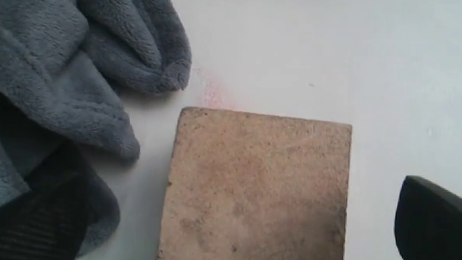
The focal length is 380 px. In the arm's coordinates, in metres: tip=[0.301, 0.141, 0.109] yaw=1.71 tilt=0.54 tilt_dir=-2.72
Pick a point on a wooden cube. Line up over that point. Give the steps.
Wooden cube: at (256, 208)
Spot straight below the gripper: (252, 211)
Gap right in the picture ≈ 0.002 m
Gap up in the picture ≈ 0.002 m
Picture right, in the arm's axes = (cos(yaw), sin(yaw)) = (cos(1.71), sin(1.71)) = (-0.139, 0.990)
Picture up, in the arm's axes = (-sin(yaw), cos(yaw)) = (-0.990, -0.139)
Move = gap right × picture right + gap up × picture up = 0.002 × (-0.139, 0.990) + 0.002 × (-0.990, -0.139) = (-0.002, 0.002) m
Target = tip + move = (0.301, 0.141) + (-0.002, 0.002) = (0.299, 0.143) m
Distance to move = √((-0.002)² + 0.002²) = 0.003 m
Lined up before the move (within 0.02 m)? 0.003 < 0.02, so yes
